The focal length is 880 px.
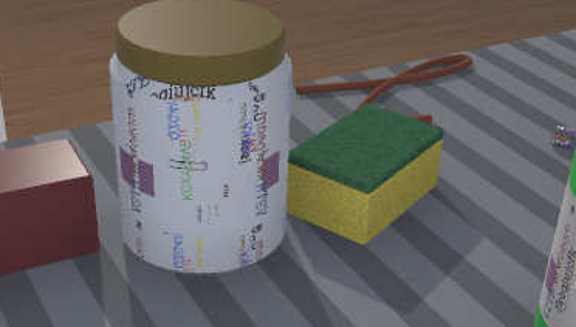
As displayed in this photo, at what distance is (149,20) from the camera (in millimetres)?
428

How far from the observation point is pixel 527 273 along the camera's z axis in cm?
46.4

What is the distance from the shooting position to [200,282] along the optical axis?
448mm

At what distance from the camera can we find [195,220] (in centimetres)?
42.9

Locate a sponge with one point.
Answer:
[363,172]

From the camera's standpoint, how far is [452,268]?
0.465m
